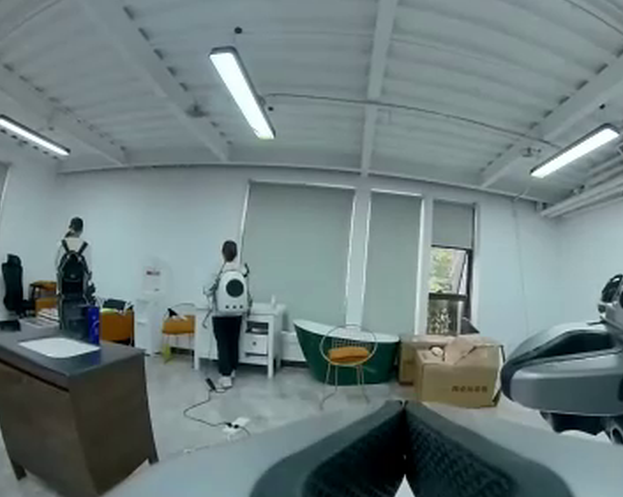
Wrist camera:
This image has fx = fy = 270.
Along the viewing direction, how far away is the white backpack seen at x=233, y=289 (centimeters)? It's about 292.9 centimeters away.
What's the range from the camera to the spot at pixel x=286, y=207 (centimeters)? Maybe 398.8 centimeters.
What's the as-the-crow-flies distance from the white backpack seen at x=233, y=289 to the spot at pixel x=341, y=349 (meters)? Around 1.303 meters, point to point.
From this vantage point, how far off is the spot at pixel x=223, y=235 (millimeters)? It's roughly 3975 millimeters from the lens.
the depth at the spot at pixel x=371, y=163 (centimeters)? About 357.2 centimeters from the camera.
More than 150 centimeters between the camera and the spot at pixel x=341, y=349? yes
